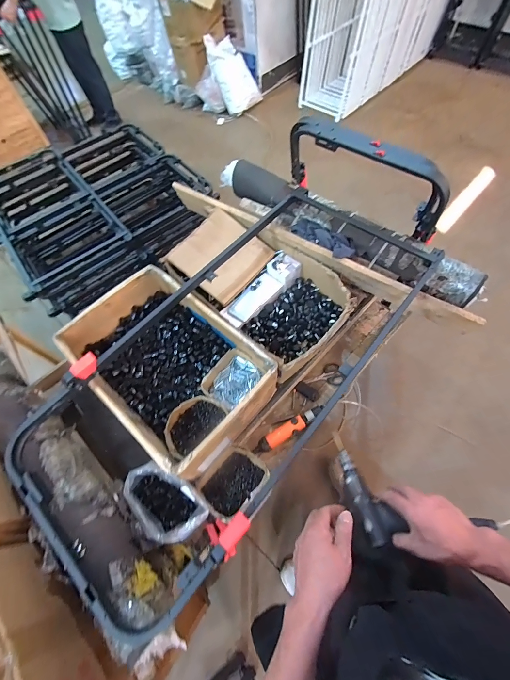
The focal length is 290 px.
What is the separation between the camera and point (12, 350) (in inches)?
39.26

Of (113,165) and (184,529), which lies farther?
(113,165)

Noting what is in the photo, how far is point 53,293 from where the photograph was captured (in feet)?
4.30

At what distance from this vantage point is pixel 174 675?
3.648 ft

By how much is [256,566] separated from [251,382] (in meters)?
0.92

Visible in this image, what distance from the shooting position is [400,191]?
193.0 cm

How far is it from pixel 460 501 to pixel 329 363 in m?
1.13

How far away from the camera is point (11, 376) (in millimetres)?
745

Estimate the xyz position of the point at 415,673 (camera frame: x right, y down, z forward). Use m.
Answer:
(0.158, 0.328, 0.282)

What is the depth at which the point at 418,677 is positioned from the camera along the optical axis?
0.912 ft

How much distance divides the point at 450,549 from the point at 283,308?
2.222ft

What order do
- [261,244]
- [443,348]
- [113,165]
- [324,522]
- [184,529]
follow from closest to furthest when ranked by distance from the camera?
[324,522]
[184,529]
[261,244]
[443,348]
[113,165]

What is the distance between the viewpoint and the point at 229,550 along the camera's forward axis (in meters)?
0.48

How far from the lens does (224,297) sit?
897 millimetres

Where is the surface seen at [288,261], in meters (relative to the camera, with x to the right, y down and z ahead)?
(0.108, -0.256, 0.932)

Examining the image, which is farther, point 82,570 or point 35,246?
point 35,246

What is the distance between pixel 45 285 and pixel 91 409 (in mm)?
731

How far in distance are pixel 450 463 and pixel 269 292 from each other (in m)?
1.33

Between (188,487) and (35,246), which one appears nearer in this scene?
(188,487)

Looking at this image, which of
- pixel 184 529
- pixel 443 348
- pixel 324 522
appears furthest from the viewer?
pixel 443 348

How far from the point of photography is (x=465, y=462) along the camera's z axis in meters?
1.42

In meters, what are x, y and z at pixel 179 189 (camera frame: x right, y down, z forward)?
(-0.278, -0.551, 1.049)

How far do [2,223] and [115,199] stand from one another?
630mm
